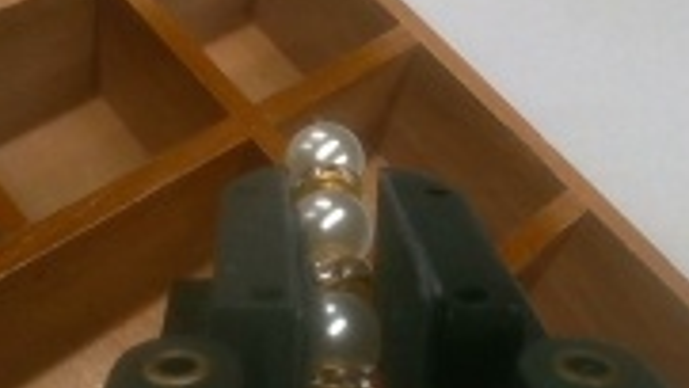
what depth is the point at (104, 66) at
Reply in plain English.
The camera sees the point at (104, 66) at a depth of 9.4 inches.
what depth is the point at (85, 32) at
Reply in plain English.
The camera sees the point at (85, 32) at a depth of 8.9 inches.
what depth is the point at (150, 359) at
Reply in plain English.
The camera sees the point at (150, 359) at a depth of 2.8 inches.
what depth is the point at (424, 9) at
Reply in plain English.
The camera sees the point at (424, 9) at a depth of 12.5 inches.
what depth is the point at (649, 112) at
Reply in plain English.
The camera sees the point at (649, 112) at a depth of 12.9 inches.
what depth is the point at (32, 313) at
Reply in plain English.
The camera sees the point at (32, 313) at a depth of 7.1 inches.
